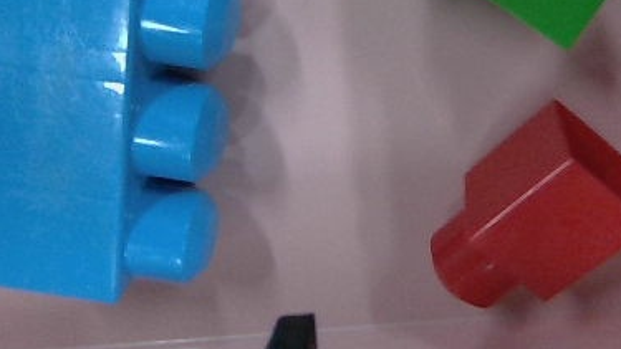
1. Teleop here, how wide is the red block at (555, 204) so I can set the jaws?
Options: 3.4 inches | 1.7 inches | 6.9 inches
1.7 inches
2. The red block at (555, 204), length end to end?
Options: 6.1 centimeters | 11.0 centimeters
6.1 centimeters
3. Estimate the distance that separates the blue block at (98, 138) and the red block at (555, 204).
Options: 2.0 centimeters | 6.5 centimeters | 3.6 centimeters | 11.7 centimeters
11.7 centimeters
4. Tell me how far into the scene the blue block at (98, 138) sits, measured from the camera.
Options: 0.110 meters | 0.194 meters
0.194 meters
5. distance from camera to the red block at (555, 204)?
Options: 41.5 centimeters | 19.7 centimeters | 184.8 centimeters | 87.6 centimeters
19.7 centimeters
